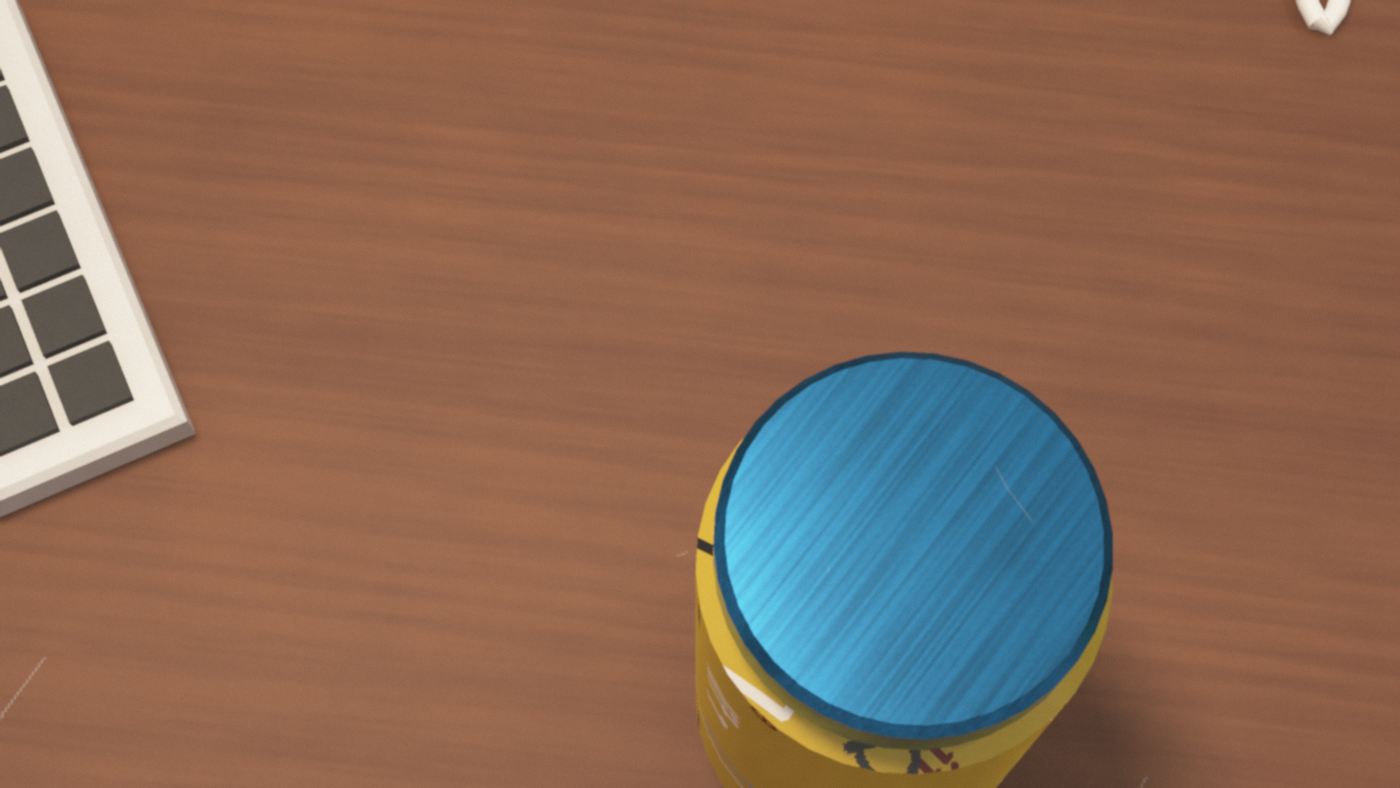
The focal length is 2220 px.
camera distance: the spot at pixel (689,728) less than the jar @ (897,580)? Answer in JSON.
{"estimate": false}
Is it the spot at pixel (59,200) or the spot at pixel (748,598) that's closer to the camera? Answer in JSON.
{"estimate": "spot at pixel (748,598)"}
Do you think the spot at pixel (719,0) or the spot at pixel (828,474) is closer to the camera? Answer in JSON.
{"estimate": "spot at pixel (828,474)"}
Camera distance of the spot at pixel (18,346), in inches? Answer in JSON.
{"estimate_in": 21.3}
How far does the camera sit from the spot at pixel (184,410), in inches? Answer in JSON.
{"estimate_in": 21.5}
